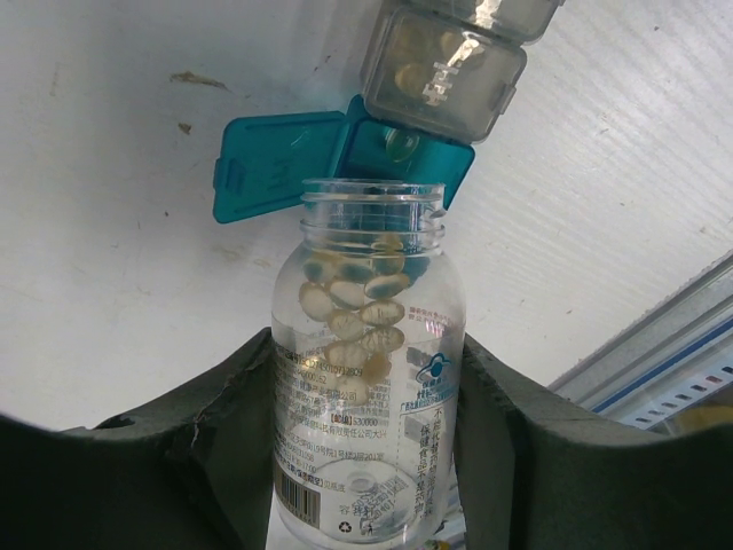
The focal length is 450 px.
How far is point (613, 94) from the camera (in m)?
0.148
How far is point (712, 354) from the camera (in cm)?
27.0
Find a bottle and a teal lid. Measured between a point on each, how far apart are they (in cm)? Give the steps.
Bottle: at (370, 303), depth ≈ 10.1 cm
Teal lid: at (270, 154), depth ≈ 10.8 cm
Difference in the image plane ≈ 4.3 cm
Depth difference = 10.8 - 10.1 = 0.7 cm
Total distance = sqrt(difference in the image plane^2 + depth difference^2) = sqrt(4.3^2 + 0.7^2) = 4.4 cm
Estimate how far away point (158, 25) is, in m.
0.122
